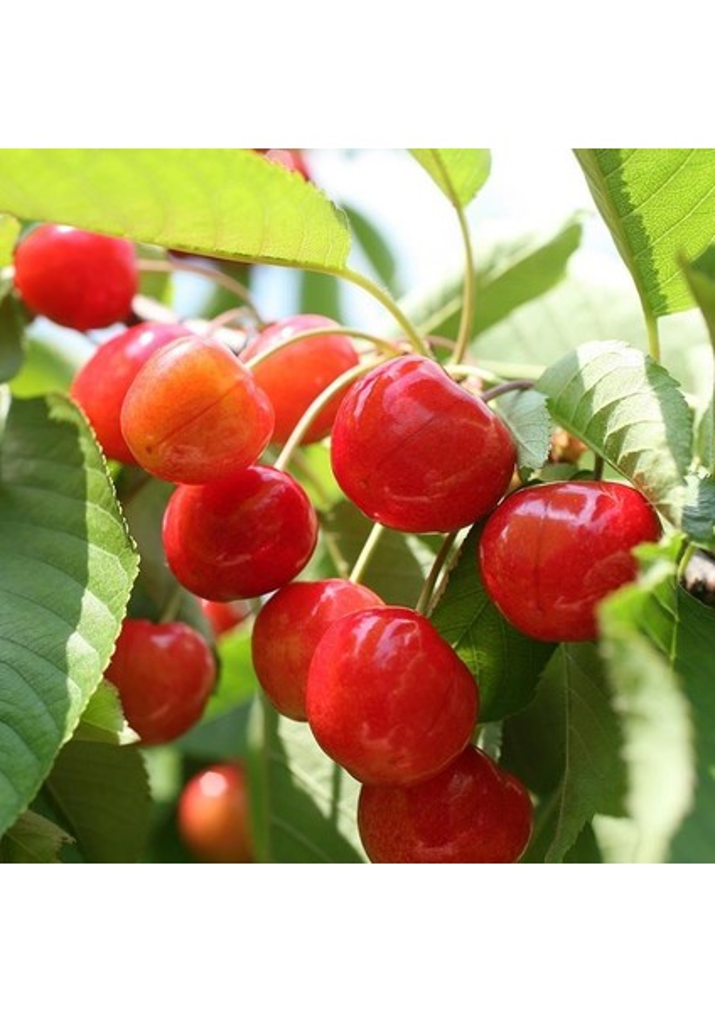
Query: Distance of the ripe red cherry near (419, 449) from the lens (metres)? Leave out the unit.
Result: 0.264
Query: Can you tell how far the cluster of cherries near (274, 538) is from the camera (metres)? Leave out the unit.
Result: 0.283
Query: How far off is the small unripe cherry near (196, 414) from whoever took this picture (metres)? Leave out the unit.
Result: 0.272
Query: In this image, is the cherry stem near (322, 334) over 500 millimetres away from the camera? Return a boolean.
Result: false
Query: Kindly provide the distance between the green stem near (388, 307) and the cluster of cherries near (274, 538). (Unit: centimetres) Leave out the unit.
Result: 4.6
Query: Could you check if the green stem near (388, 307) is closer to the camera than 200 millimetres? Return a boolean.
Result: false
